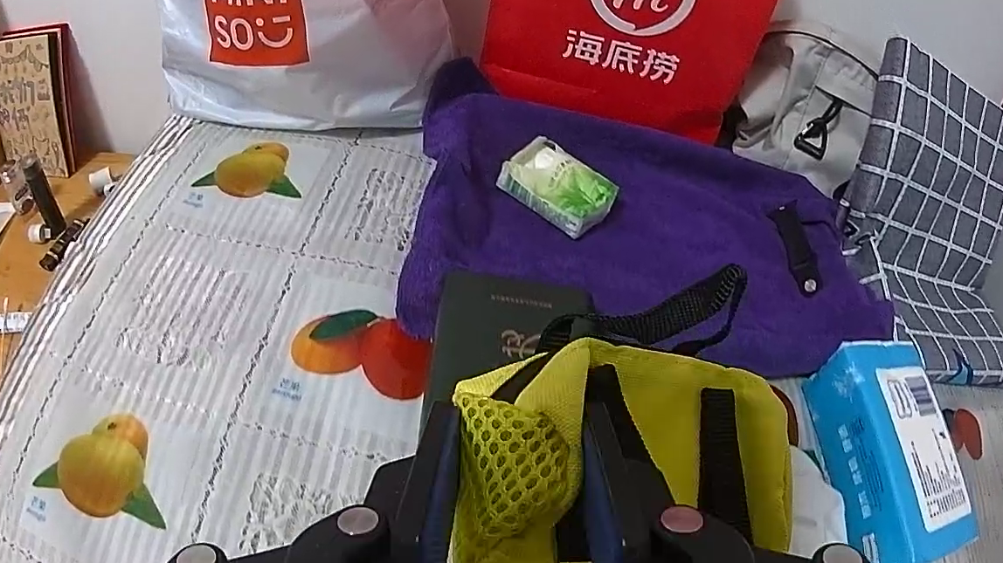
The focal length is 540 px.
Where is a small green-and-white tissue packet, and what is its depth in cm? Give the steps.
Location: (558, 194)
Edges: (512, 155), (604, 218)
Apparent size = sqrt((604 - 512)^2 + (218 - 155)^2) = 112 px
Real size ≈ 8.1 cm
Distance from the camera = focal length * real size / apparent size = 540 * 8.1 / 112 = 39.1 cm
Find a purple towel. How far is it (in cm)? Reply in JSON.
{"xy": [613, 235], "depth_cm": 39.6}
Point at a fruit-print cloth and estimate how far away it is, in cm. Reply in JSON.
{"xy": [192, 288], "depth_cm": 29.8}
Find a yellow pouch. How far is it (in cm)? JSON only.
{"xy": [671, 418], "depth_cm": 13.9}
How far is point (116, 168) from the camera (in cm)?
57.3
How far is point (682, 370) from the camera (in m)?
0.143
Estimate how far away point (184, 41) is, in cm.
32.7
